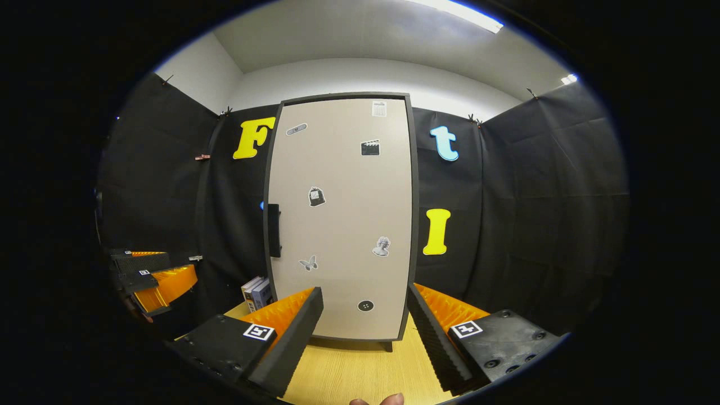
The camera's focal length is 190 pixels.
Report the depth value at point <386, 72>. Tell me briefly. 103.9 centimetres from the camera.
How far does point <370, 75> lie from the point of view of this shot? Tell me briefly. Point <370, 75> sits about 104.7 centimetres away.
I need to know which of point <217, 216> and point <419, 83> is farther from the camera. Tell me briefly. Point <419, 83>, I'd say.
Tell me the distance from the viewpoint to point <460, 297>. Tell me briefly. Estimated at 95.3 centimetres.
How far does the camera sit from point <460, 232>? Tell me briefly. Maybe 94.6 centimetres.
